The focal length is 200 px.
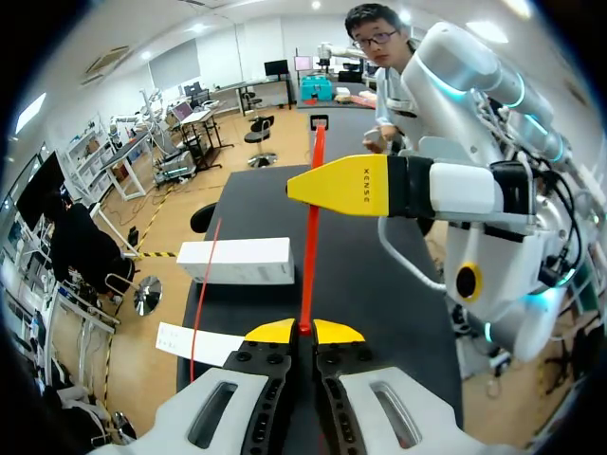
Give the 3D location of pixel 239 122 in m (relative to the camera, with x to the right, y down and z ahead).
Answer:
(-1.423, -2.328, 3.543)

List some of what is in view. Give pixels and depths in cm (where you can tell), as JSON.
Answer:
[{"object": "white rectangular box", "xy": [235, 263], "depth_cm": 40.4}, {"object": "thin red plastic tape", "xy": [310, 238]}]

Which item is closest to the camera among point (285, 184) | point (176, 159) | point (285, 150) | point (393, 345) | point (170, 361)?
point (393, 345)

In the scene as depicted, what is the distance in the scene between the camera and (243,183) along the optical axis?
2.518ft

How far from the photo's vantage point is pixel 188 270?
43.2cm

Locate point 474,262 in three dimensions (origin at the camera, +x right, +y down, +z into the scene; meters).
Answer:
(0.112, 0.018, 0.100)

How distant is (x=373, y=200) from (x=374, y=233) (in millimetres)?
521

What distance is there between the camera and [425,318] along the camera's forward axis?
1.316 ft

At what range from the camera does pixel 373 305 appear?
43.8cm

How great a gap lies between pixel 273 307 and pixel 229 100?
16.839ft

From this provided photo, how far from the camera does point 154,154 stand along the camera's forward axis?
9.967 feet

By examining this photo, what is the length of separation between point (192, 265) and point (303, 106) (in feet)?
5.17

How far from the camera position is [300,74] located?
132.30 inches

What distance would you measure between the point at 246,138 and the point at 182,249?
1980 millimetres

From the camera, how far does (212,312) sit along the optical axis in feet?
1.44

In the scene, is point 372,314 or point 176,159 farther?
point 176,159

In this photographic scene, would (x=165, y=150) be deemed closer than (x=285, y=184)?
No

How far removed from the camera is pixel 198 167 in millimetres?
2361
